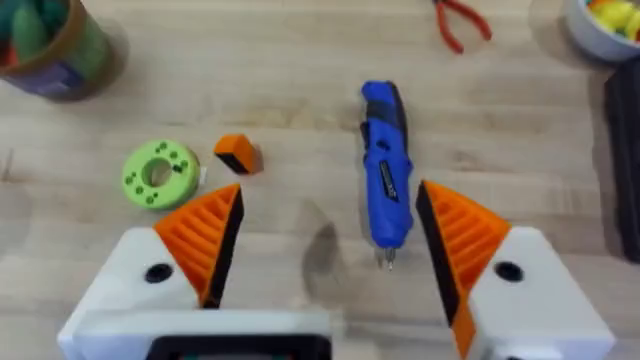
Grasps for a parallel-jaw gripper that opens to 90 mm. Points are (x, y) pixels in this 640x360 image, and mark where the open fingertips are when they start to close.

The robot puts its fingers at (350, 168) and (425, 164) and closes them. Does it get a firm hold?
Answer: Yes

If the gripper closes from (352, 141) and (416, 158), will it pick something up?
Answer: Yes

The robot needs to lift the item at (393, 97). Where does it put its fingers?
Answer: [[355, 172], [420, 168]]

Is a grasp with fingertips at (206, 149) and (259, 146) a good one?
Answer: Yes

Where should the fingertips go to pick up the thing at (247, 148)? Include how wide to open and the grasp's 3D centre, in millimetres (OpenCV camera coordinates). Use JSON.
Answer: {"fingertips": [[218, 123], [250, 178]], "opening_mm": 77, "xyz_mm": [-100, -27, 403]}

